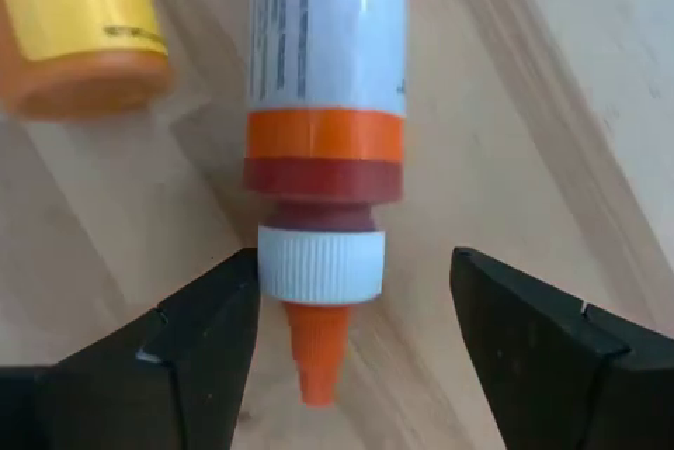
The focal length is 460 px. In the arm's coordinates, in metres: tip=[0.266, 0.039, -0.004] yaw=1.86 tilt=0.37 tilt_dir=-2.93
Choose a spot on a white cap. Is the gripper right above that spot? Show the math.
White cap: pixel (319, 263)
Going straight down, the gripper lands at: (369, 273)
Gap right in the image ≈ -0.012 m
Gap up in the image ≈ 0.006 m
Image right, in the arm's axes = (cos(yaw), sin(yaw)) = (cos(1.86), sin(1.86)) = (-0.285, 0.958)
Image up, in the arm's axes = (-sin(yaw), cos(yaw)) = (-0.958, -0.285)
Move = gap right × image right + gap up × image up = -0.012 × (-0.285, 0.958) + 0.006 × (-0.958, -0.285) = (-0.002, -0.013) m
Goal = tip + move = (0.266, 0.039) + (-0.002, -0.013) = (0.264, 0.026) m
Length of the move = √((-0.002)² + (-0.013)²) = 0.013 m
Lined up (within 0.02 m)? 0.013 < 0.02, so yes
